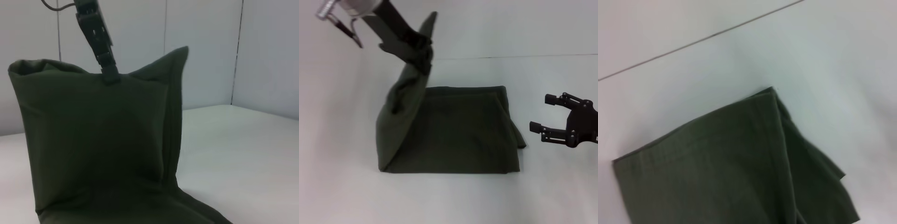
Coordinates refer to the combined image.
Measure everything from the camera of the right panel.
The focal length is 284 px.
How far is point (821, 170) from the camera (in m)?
0.432
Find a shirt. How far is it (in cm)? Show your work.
Location: (729, 163)
Opposite edges: (624, 155), (825, 155)
Apparent size = 825 − 624 = 201 px
Actual size ≈ 29.0 cm
Distance = focal length × actual size ÷ apparent size = 284 × 29.0 ÷ 201 = 41.0 cm
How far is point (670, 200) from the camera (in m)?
0.358
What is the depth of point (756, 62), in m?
0.469
